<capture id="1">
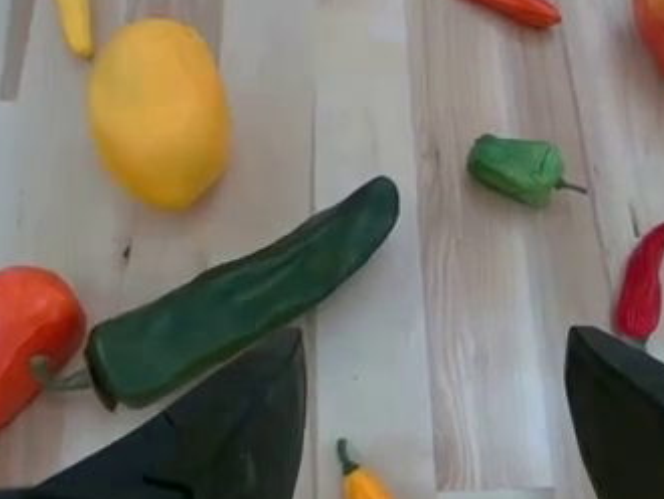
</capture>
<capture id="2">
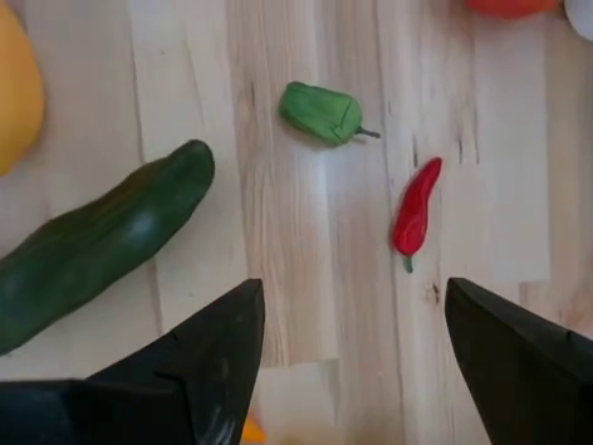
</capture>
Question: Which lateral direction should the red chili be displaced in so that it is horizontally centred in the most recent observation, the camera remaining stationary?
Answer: left

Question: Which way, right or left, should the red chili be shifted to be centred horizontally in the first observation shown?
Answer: left

